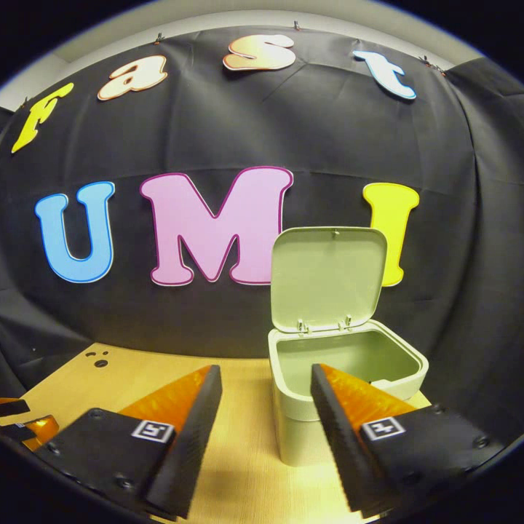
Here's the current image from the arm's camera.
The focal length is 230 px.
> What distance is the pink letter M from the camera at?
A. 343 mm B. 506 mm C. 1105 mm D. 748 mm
B
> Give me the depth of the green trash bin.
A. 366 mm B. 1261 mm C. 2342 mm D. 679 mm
A
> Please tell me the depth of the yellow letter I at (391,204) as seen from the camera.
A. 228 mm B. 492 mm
B
